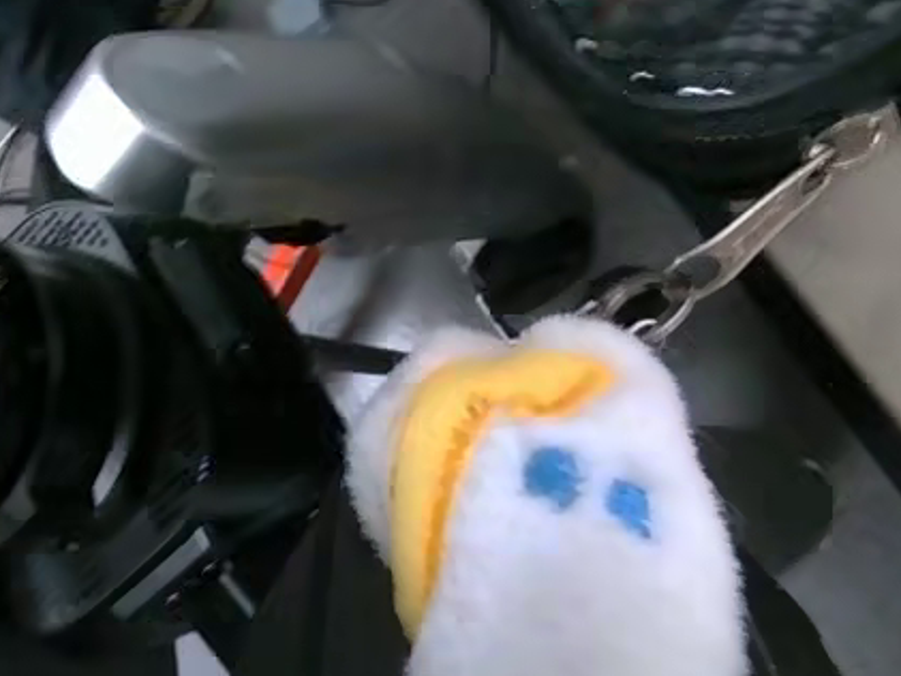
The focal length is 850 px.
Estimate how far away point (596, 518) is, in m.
0.062
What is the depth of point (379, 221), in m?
0.448
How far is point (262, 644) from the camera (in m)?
0.070
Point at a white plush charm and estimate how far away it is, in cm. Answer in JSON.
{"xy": [533, 495], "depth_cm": 6.3}
